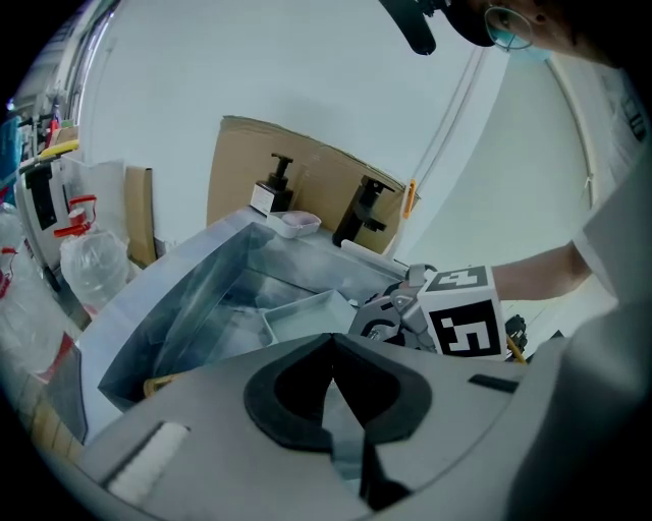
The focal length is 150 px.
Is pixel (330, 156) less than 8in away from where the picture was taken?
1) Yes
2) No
2
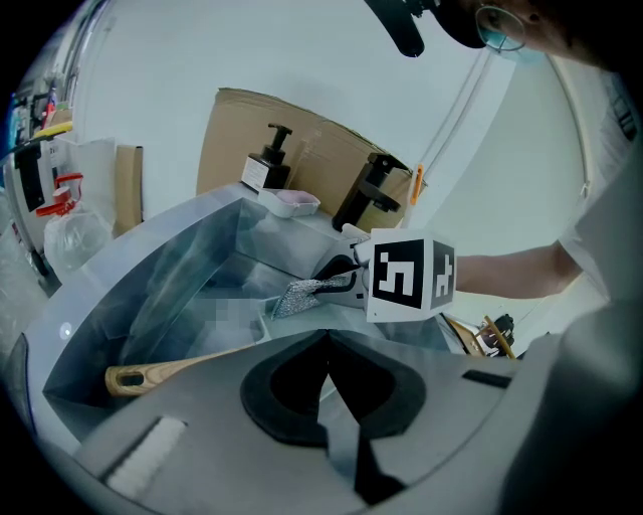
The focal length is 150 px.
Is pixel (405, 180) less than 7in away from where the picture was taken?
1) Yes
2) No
2
